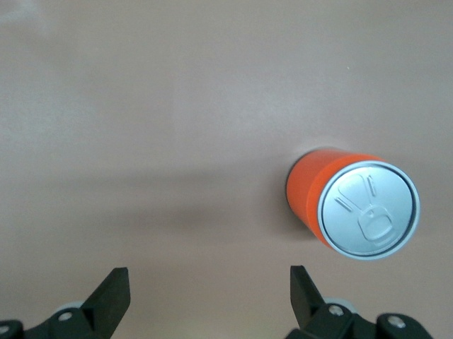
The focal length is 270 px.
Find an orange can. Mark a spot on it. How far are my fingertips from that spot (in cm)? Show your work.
Where the fingertips would meet: pixel (210, 270), depth ~ 16.4 cm
Orange can: pixel (356, 200), depth ~ 43.4 cm
Forward = object depth - fingertip depth = 43.4 - 16.4 = 27.0 cm
Right of the fingertips ~ 21.4 cm
Down from the fingertips ~ -1.1 cm
Distance = sqrt(forward**2 + right**2 + down**2) = sqrt(27.0**2 + 21.4**2 + (-1.1)**2) = 34.5 cm
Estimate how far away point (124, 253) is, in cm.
66.0
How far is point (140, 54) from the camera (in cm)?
60.0
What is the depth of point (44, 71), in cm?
60.7
